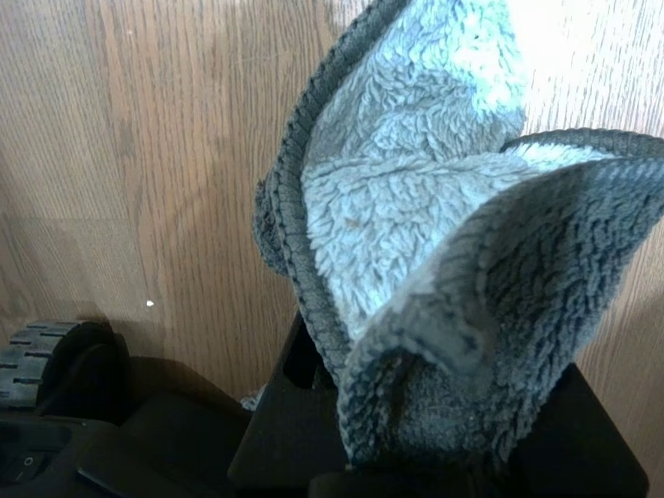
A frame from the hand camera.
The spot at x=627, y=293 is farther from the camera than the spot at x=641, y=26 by 11 cm.
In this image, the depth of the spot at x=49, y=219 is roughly 53 cm.
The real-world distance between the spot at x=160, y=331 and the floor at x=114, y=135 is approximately 22 cm.
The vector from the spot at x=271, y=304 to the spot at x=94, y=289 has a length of 20 cm.
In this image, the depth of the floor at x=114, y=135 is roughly 49 cm.
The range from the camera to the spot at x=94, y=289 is 56 cm.
